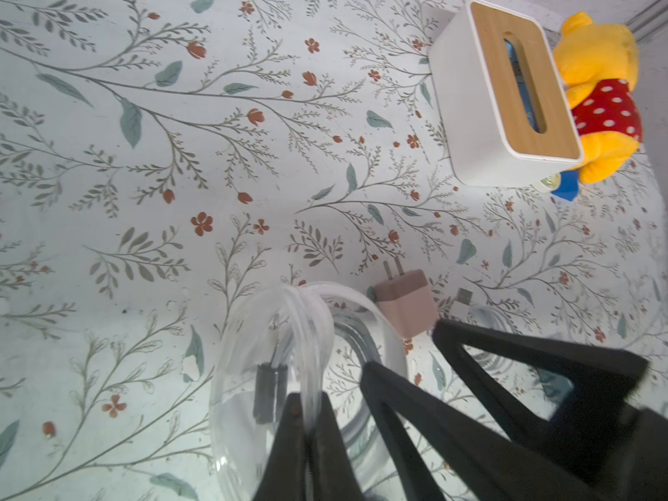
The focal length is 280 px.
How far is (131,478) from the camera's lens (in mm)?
158

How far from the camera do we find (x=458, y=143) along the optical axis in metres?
0.31

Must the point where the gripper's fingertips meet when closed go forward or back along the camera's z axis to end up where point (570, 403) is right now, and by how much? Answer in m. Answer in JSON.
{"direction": "forward", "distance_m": 0.028}

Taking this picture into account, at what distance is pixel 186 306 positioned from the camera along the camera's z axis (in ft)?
0.62

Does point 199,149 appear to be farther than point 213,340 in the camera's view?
Yes

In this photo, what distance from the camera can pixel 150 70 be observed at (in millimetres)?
212

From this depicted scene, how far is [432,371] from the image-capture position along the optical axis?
0.25 metres

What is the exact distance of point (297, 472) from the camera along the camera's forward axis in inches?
2.57

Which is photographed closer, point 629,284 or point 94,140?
point 94,140

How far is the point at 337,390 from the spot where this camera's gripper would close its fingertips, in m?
0.13

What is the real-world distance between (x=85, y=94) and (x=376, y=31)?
290mm

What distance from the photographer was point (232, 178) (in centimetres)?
21.9

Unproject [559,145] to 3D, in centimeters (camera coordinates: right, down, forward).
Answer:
(23.8, -10.5, 31.3)

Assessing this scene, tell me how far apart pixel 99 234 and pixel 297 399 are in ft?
0.58

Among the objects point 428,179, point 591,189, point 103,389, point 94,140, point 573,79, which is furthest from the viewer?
point 591,189

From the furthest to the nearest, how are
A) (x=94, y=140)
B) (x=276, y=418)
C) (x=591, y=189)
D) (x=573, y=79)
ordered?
(x=591, y=189)
(x=573, y=79)
(x=94, y=140)
(x=276, y=418)

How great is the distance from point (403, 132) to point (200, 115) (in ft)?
0.65

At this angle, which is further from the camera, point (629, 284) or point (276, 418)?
point (629, 284)

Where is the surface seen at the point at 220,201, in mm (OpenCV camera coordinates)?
(-89, -36, 212)

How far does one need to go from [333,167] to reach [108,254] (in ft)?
0.61

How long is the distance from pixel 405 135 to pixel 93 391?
12.74 inches

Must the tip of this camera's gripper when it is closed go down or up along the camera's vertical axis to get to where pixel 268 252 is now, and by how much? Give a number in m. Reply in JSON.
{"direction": "up", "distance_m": 0.048}

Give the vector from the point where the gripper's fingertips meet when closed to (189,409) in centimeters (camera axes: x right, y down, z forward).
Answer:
(-8.7, 4.7, 8.1)

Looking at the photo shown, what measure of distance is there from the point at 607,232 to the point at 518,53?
10.58 inches

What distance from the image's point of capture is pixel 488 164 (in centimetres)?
29.6

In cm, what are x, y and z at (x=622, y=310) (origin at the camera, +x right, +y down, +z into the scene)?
(36.0, 7.1, 37.9)

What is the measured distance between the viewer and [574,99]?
382 mm
